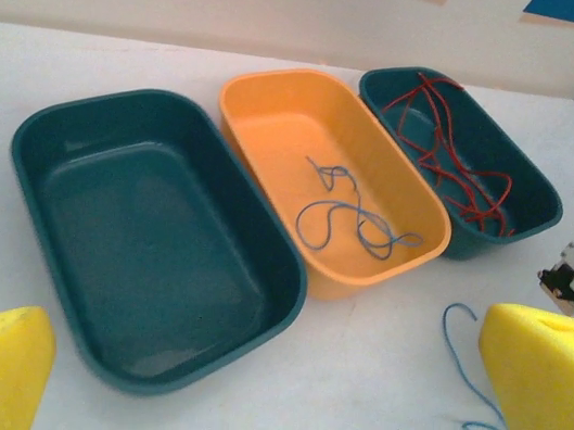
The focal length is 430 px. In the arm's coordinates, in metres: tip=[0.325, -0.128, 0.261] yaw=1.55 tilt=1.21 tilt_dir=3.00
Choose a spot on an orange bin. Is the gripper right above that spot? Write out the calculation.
Orange bin: pixel (269, 126)
Spot straight below the gripper: below the picture
Gap right in the picture: about 0.075 m
Gap up in the picture: about 0.331 m
Picture right, in the arm's axes = (cos(yaw), sin(yaw)) = (cos(1.55), sin(1.55)) = (0.021, 1.000)
Picture up, in the arm's axes = (-sin(yaw), cos(yaw)) = (-1.000, 0.021)
Move = gap right * picture right + gap up * picture up = 0.075 * (0.021, 1.000) + 0.331 * (-1.000, 0.021) = (-0.329, 0.082) m
Target = tip + move = (0.325, -0.128) + (-0.329, 0.082) = (-0.004, -0.046) m
Distance to move = sqrt((-0.329)^2 + 0.082^2) = 0.339 m
Lined up (within 0.02 m)? 0.339 >= 0.02, so no
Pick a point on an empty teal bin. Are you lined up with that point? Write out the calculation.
Empty teal bin: pixel (52, 121)
Spot straight below the gripper: below the picture
Gap right in the picture: about -0.127 m
Gap up in the picture: about 0.227 m
Picture right, in the arm's axes = (cos(yaw), sin(yaw)) = (cos(1.55), sin(1.55)) = (0.021, 1.000)
Picture up, in the arm's axes = (-sin(yaw), cos(yaw)) = (-1.000, 0.021)
Move = gap right * picture right + gap up * picture up = -0.127 * (0.021, 1.000) + 0.227 * (-1.000, 0.021) = (-0.230, -0.122) m
Target = tip + move = (0.325, -0.128) + (-0.230, -0.122) = (0.095, -0.250) m
Distance to move = sqrt((-0.230)^2 + (-0.122)^2) = 0.260 m
Lined up (within 0.02 m)? 0.260 >= 0.02, so no
